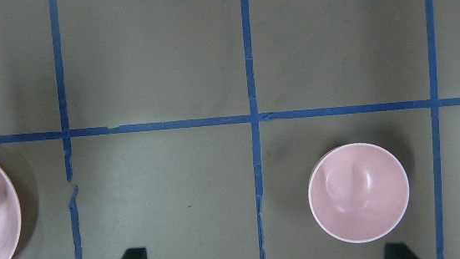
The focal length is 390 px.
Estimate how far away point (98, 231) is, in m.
0.508
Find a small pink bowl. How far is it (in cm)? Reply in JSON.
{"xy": [358, 184], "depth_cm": 50.9}
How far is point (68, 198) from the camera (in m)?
0.505
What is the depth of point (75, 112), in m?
0.500
